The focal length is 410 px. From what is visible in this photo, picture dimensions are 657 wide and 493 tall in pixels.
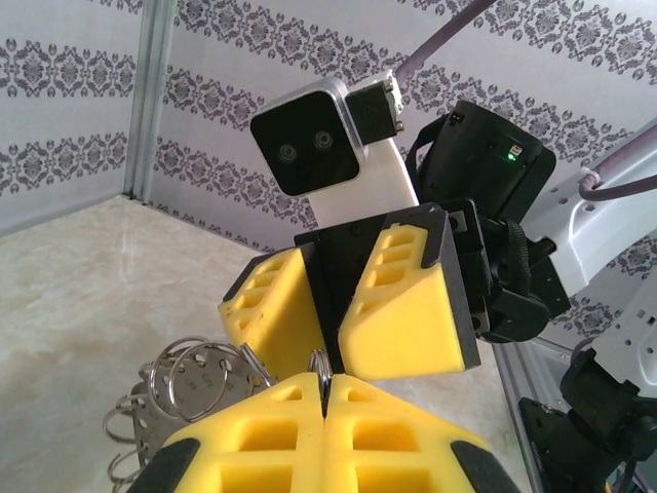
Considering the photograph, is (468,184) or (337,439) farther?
(468,184)

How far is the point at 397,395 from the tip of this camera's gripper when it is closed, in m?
0.431

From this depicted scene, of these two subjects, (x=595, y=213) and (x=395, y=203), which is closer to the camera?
(x=395, y=203)

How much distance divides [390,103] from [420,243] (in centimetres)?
6.8

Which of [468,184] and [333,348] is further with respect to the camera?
[468,184]

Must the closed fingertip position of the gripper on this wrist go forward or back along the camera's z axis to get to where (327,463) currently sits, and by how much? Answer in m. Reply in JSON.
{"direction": "back", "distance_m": 0.035}

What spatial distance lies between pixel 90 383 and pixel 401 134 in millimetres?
559

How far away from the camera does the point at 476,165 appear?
0.757ft

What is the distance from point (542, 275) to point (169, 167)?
71.2 cm

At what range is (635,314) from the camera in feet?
1.248

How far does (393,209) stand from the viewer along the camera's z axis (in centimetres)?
18.6

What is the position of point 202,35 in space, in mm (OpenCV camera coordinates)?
(-205, -370, 691)

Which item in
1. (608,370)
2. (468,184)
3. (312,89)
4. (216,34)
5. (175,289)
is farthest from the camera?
(216,34)

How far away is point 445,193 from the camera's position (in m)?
0.238

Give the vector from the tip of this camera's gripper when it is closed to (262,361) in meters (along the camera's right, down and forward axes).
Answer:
(-0.020, 0.001, 0.036)

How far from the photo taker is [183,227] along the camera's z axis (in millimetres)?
704

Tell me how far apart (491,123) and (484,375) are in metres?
0.459

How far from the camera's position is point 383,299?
11.6 cm

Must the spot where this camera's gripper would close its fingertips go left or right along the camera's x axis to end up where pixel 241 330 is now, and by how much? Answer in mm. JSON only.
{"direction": "left", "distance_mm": 27}

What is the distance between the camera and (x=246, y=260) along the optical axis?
0.671 meters

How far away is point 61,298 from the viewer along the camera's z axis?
0.459m

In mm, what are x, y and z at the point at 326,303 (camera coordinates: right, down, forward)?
(2, 24, 184)

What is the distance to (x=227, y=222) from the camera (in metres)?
0.805

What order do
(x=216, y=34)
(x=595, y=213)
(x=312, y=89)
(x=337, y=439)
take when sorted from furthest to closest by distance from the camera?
(x=216, y=34) → (x=595, y=213) → (x=312, y=89) → (x=337, y=439)

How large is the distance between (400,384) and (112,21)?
0.681m

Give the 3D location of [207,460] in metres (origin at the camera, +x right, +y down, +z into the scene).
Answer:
(-0.017, 0.031, 0.059)

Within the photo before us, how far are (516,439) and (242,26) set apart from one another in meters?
0.731
